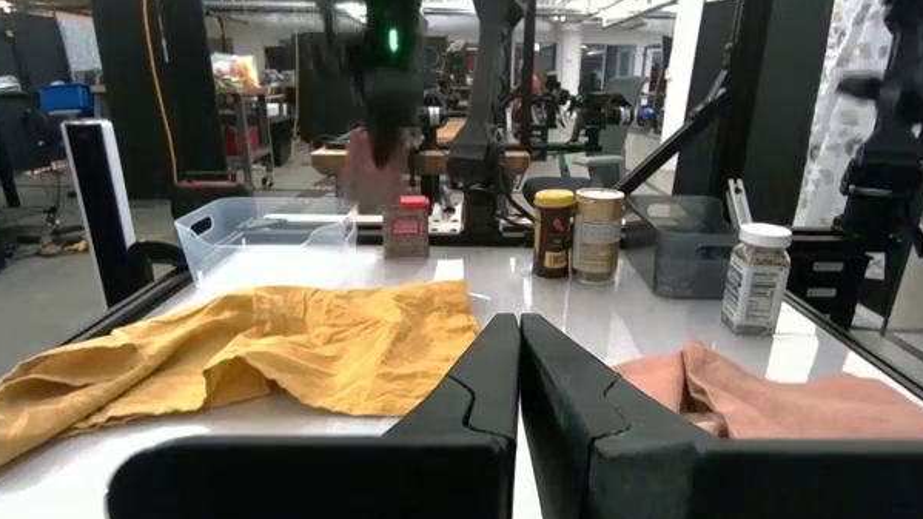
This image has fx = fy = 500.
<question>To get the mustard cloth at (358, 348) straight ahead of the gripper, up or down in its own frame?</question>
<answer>Move the gripper down.</answer>
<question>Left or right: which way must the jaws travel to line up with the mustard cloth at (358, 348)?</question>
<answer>It's left for the mustard cloth at (358, 348).</answer>
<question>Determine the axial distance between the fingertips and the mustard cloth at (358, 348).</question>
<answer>Roughly 30.1 cm ahead of the tips.</answer>
